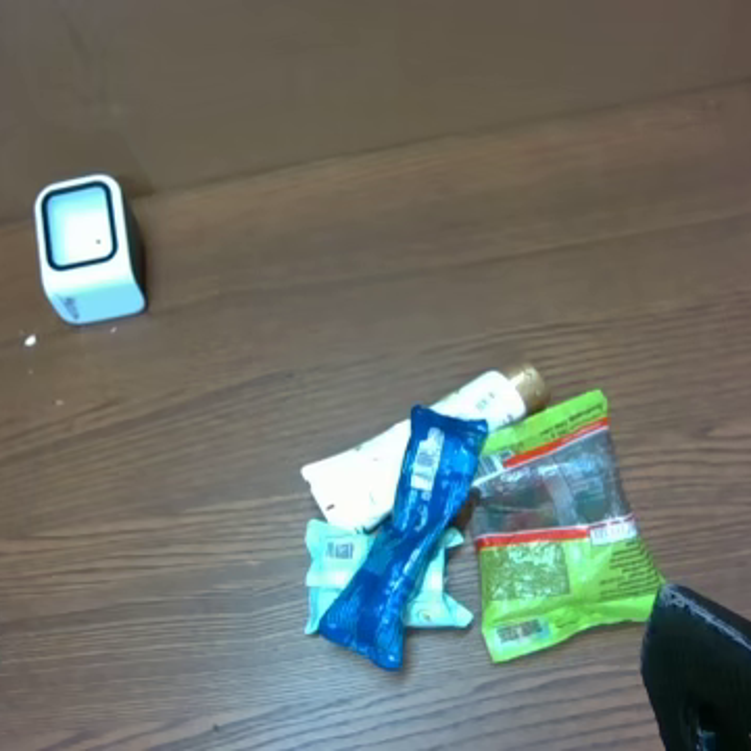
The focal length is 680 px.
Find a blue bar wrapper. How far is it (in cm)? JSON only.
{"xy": [364, 618], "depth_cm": 46.5}
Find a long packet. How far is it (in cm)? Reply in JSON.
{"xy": [572, 580], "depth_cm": 48.4}
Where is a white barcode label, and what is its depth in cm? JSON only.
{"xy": [432, 445], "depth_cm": 51.1}
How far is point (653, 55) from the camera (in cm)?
67.4
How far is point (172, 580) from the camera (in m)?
0.560
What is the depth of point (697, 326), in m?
0.595
